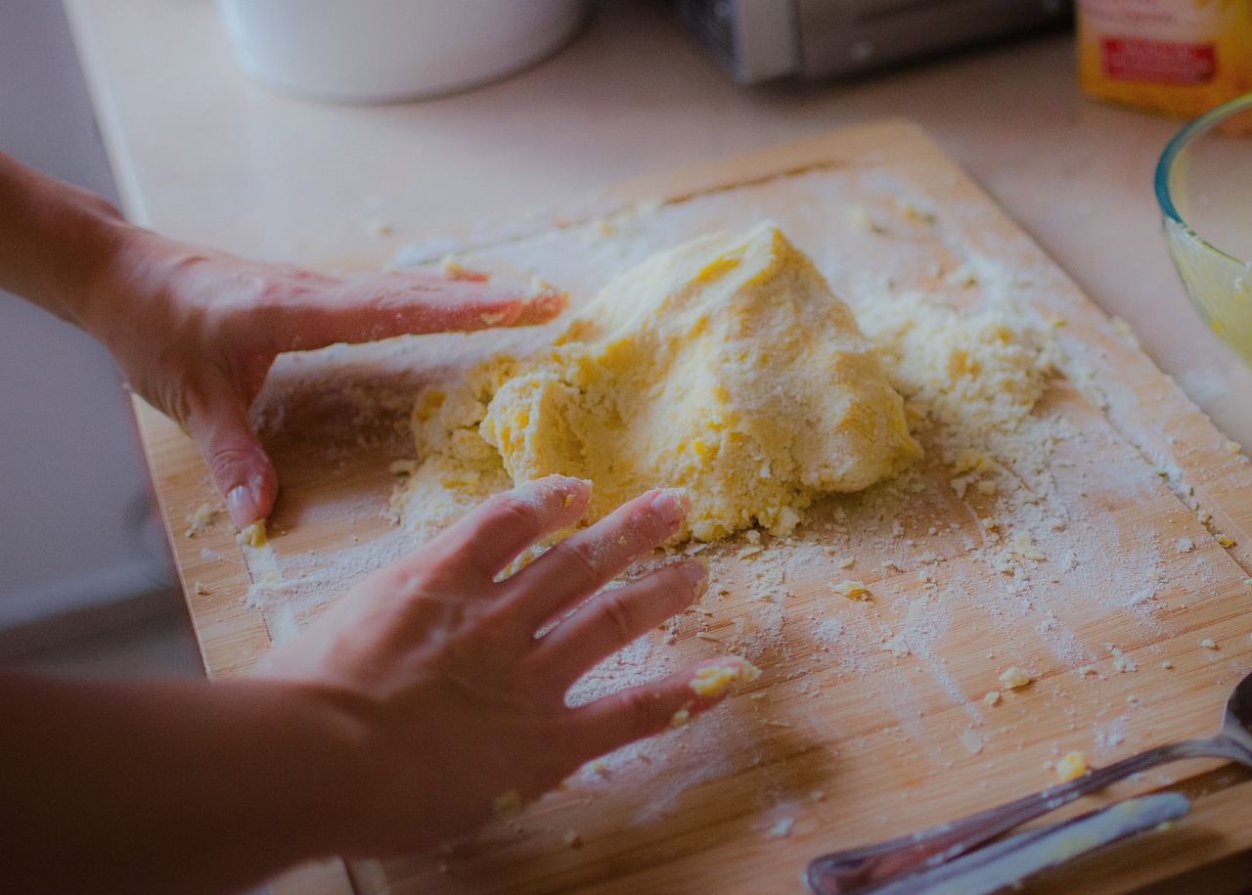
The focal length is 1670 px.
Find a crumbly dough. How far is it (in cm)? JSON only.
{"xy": [683, 397], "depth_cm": 61.3}
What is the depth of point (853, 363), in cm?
60.7
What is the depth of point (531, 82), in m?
0.91
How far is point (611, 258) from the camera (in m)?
0.73
